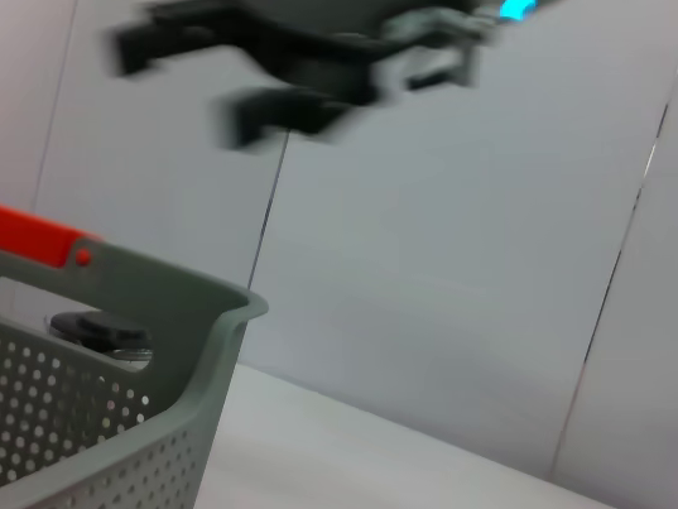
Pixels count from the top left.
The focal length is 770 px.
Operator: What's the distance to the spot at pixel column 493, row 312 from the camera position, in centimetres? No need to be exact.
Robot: about 86 centimetres
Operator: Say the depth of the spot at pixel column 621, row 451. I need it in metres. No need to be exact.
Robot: about 0.84 metres
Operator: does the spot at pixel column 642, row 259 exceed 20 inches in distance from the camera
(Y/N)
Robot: Y
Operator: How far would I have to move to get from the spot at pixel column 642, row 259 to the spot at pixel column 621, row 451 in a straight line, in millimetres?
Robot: about 206 millimetres
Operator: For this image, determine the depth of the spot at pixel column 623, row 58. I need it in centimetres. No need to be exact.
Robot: about 81 centimetres
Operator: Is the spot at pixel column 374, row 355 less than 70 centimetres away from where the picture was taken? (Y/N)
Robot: N
